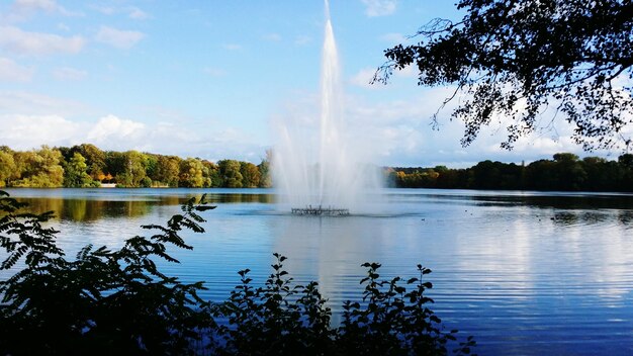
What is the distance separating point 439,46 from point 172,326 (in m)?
4.88

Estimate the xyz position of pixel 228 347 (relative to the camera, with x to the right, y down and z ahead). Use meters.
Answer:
(-1.13, 2.17, 6.56)

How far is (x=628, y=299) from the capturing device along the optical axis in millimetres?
11312

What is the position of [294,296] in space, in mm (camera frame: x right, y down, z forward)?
(-454, 2479, 10703)

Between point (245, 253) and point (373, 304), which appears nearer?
point (373, 304)

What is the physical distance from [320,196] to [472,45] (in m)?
34.4

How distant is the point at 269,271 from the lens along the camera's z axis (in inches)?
575

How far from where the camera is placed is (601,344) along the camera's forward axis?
7.93 meters

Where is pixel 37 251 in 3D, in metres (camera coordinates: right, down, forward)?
(-2.40, 0.63, 4.41)

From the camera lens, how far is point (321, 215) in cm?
3478

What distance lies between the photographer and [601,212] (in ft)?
144

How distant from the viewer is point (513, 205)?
56.7 metres

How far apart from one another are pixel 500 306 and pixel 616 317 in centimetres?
207

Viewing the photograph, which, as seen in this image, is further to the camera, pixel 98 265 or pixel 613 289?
pixel 613 289

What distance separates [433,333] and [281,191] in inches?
1528

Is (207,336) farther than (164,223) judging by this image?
No

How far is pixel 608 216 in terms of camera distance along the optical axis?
3916 cm

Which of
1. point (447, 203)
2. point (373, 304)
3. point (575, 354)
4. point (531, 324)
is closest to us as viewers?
point (373, 304)

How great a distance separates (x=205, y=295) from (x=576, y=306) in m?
7.73

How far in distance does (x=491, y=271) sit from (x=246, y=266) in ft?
23.9

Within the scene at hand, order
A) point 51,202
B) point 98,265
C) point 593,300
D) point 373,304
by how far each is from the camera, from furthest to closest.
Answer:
point 51,202, point 593,300, point 373,304, point 98,265

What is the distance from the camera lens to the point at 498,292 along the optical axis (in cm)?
1205

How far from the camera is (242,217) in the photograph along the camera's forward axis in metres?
33.8
